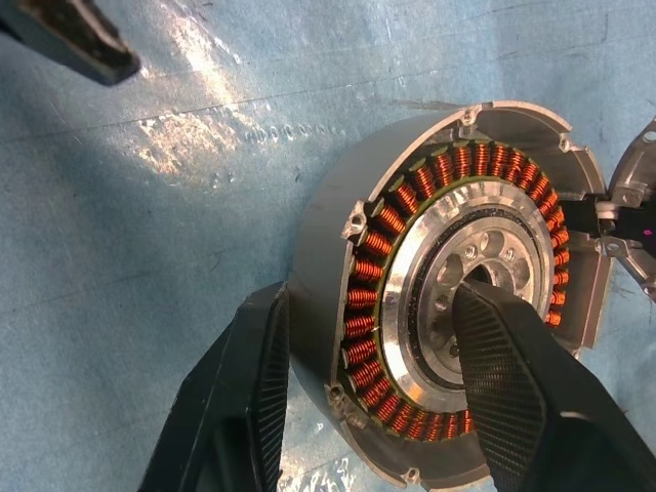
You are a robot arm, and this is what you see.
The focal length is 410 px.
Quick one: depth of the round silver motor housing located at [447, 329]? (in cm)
10.4 cm
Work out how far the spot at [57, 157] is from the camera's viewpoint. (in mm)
93 mm
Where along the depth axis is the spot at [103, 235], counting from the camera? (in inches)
3.9 in
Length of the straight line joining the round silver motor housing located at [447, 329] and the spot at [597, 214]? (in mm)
52 mm
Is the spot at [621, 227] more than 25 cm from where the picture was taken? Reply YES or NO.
NO
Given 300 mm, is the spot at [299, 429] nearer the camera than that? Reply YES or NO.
YES
